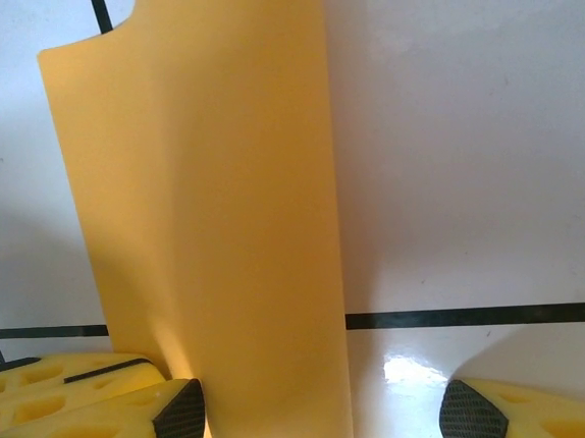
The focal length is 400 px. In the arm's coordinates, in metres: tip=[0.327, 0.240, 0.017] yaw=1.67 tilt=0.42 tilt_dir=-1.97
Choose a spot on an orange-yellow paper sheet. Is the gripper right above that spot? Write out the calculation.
Orange-yellow paper sheet: pixel (192, 111)
Going straight down, the gripper lands at: (336, 384)
Gap right in the picture: about -0.032 m
Gap up in the picture: about 0.064 m
Picture right, in the arm's axes = (cos(yaw), sin(yaw)) = (cos(1.67), sin(1.67)) = (-0.099, 0.995)
Picture up, in the arm's axes = (-sin(yaw), cos(yaw)) = (-0.995, -0.099)
Move = gap right * picture right + gap up * picture up = -0.032 * (-0.099, 0.995) + 0.064 * (-0.995, -0.099) = (-0.061, -0.038) m
Goal = tip + move = (0.327, 0.240) + (-0.061, -0.038) = (0.266, 0.202) m
Length of the move = sqrt((-0.061)^2 + (-0.038)^2) = 0.072 m
Lined up (within 0.02 m)? 0.072 >= 0.02, so no
